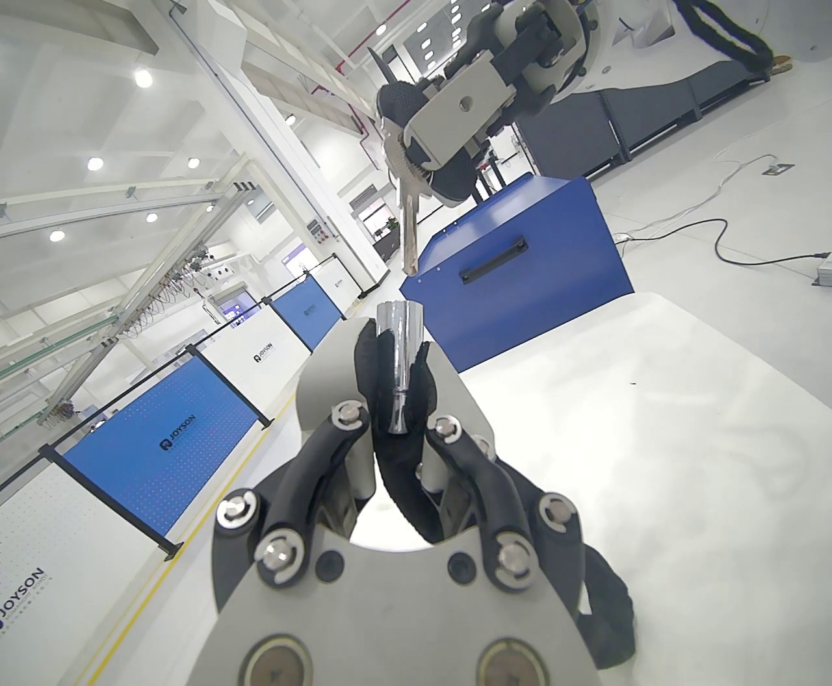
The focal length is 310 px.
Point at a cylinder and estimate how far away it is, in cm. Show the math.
Pixel: (403, 317)
Opposite edges: (400, 301), (400, 434)
Size in pixels = 434 - 301 = 133 px
Physical size ≈ 5.1 cm
Distance from the camera = focal length · physical size / size in pixels = 310 · 5.1 / 133 = 11.9 cm
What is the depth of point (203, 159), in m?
5.54
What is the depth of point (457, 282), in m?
0.66
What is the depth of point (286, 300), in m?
4.66
